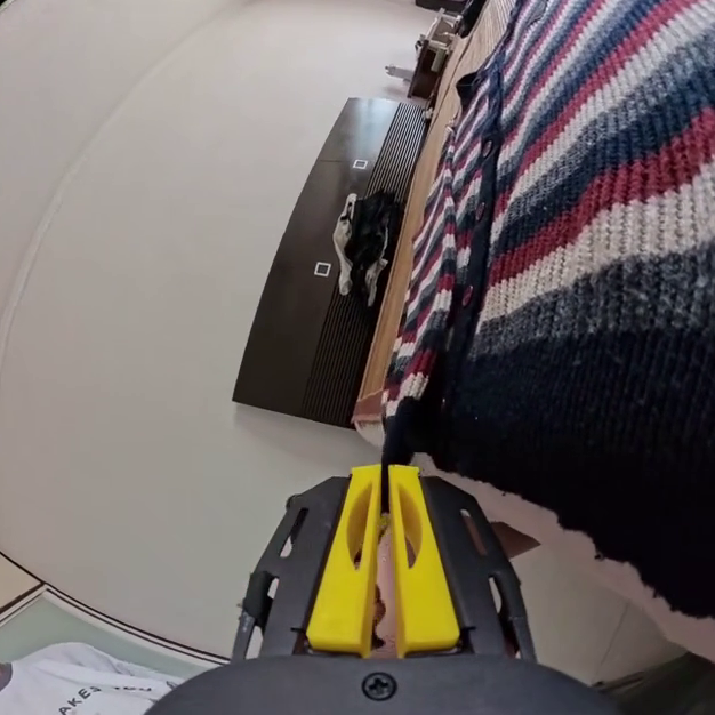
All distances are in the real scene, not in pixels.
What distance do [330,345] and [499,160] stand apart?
1279mm

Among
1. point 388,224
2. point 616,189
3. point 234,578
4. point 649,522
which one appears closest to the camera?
point 649,522

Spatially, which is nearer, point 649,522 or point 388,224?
point 649,522

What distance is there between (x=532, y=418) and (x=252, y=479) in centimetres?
164.4

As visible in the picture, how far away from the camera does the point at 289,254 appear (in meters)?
1.620

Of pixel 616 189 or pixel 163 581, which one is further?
pixel 163 581

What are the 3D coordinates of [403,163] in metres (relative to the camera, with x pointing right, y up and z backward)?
(0.235, 1.112, -1.700)

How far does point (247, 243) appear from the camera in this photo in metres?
1.706

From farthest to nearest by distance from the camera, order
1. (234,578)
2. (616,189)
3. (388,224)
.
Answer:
(234,578) > (388,224) > (616,189)

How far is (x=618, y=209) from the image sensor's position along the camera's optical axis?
0.295ft

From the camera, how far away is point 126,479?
154.5cm

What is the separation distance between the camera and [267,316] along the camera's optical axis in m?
1.583

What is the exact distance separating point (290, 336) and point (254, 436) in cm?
53.4

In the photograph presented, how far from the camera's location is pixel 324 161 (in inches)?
67.94

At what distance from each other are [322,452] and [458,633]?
1.563m

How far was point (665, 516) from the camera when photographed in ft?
0.179

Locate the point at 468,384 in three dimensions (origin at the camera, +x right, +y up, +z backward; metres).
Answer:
(0.074, -0.016, -0.207)

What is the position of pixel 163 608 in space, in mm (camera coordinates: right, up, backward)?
(-1295, -1478, -1422)

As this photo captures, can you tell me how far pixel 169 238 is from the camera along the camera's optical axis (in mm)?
1737

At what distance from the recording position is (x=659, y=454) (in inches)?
2.29

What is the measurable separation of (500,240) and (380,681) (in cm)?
23.2

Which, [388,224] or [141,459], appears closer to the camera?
[388,224]

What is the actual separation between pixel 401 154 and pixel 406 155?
0.027 metres
